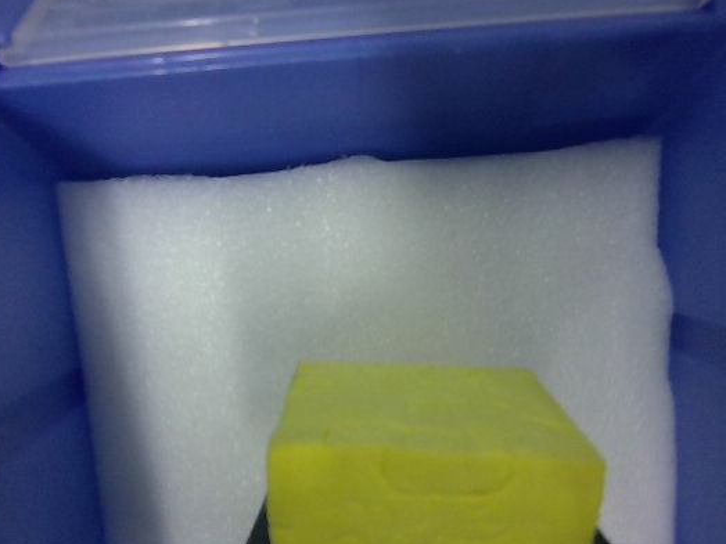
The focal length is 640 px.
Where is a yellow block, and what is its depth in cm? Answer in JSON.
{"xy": [432, 493], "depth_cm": 13.1}
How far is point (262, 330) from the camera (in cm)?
18.3
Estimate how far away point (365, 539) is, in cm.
13.2
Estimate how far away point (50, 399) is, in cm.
16.7
